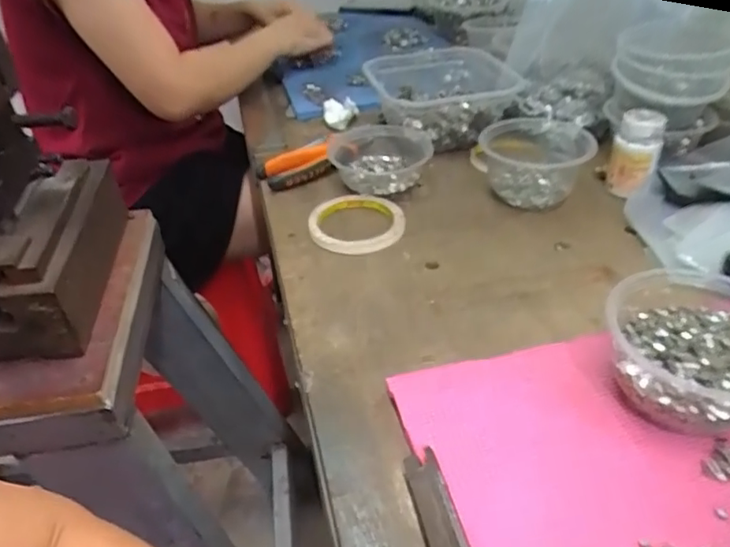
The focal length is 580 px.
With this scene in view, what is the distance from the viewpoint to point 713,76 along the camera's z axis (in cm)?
57.8

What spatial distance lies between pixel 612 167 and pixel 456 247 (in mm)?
197

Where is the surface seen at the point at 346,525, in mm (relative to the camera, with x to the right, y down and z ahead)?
(-11, 152, 350)

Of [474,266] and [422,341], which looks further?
[474,266]

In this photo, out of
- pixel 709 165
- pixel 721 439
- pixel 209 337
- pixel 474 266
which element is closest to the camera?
pixel 721 439

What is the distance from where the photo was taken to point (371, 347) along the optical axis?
0.46 meters

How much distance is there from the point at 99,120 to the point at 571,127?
0.66 m

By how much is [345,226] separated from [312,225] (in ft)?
0.11

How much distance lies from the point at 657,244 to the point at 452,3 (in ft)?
2.32

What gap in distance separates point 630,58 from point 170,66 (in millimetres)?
591

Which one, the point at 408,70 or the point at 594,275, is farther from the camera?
the point at 408,70

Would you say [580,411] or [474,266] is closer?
[580,411]

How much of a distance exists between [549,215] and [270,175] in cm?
31.7

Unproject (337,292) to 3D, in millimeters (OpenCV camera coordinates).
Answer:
(-25, 17, 508)

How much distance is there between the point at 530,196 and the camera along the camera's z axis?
2.004ft

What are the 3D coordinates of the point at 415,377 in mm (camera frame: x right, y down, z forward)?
(37, 76, 419)

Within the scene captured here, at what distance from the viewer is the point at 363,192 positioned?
0.63 meters

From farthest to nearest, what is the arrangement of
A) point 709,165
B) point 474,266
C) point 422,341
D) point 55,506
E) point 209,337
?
1. point 209,337
2. point 709,165
3. point 474,266
4. point 422,341
5. point 55,506

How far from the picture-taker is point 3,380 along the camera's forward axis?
1.639 ft

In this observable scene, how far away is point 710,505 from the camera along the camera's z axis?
1.094 feet

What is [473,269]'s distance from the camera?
20.90 inches

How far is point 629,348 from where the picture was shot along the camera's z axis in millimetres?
384

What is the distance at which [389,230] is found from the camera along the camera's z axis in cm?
57.6
